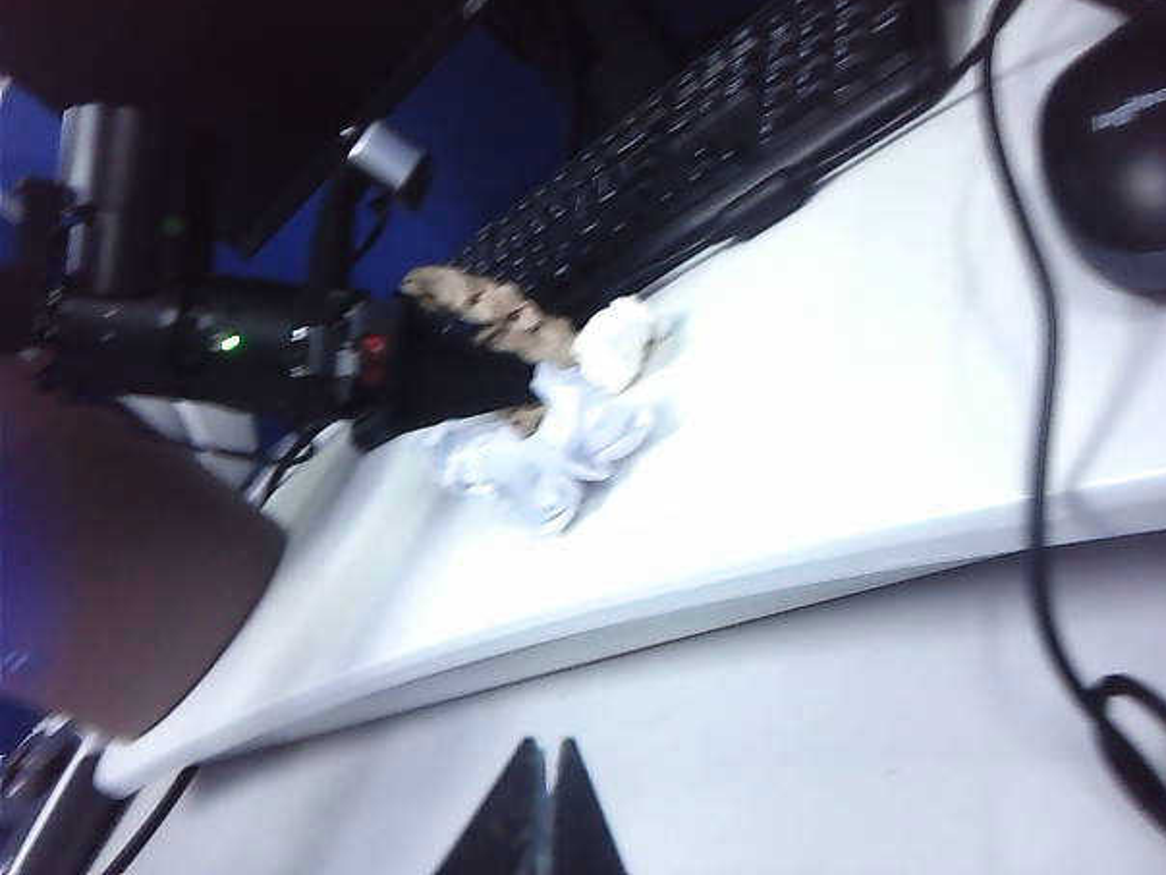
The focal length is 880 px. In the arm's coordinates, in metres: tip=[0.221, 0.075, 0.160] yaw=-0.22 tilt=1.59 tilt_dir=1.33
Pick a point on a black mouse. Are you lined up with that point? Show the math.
Black mouse: pixel (1149, 141)
Spot straight below the gripper: below the picture
Gap right in the picture ≈ 0.110 m
Gap up in the picture ≈ 0.125 m
Picture right, in the arm's axes = (cos(yaw), sin(yaw)) = (cos(-0.22), sin(-0.22)) = (0.976, -0.218)
Picture up, in the arm's axes = (-sin(yaw), cos(yaw)) = (0.218, 0.976)
Move = gap right * picture right + gap up * picture up = 0.110 * (0.976, -0.218) + 0.125 * (0.218, 0.976) = (0.135, 0.098) m
Target = tip + move = (0.221, 0.075) + (0.135, 0.098) = (0.356, 0.173) m
Distance to move = sqrt(0.135^2 + 0.098^2) = 0.167 m
Lined up (within 0.02 m)? 0.167 >= 0.02, so no
